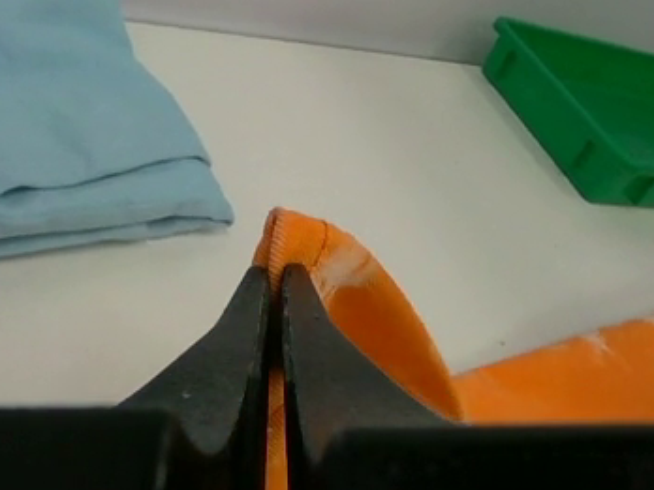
lens-to-pixel column 339, row 81 distance - 27 inches
pixel column 85, row 350 vs pixel column 502, row 442 closest - Pixel column 502, row 442
distance from camera to pixel column 344, row 256 - 6 inches
camera-to-pixel column 292, row 94 distance - 25 inches
pixel column 205, row 76 observed depth - 23 inches
true distance pixel column 205, row 76 to pixel column 344, row 256 - 18 inches
pixel column 339, row 81 to pixel column 292, row 94 straight line - 3 inches
Euclidean pixel column 85, row 350–pixel column 502, row 442 - 14 inches
